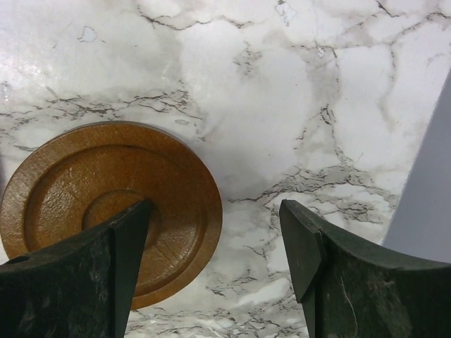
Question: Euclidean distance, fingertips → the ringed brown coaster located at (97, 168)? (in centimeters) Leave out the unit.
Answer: 6.1

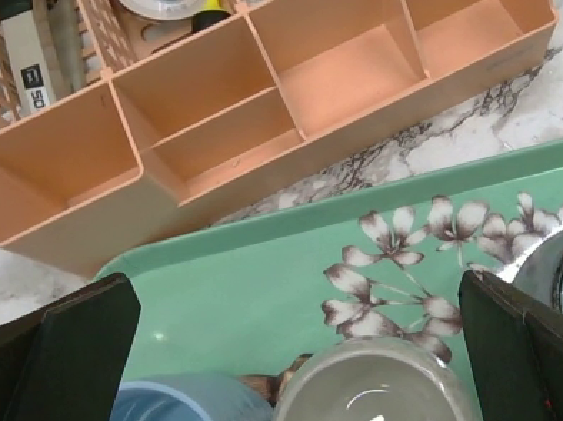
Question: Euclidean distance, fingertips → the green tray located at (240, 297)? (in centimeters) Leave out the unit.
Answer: 19.1

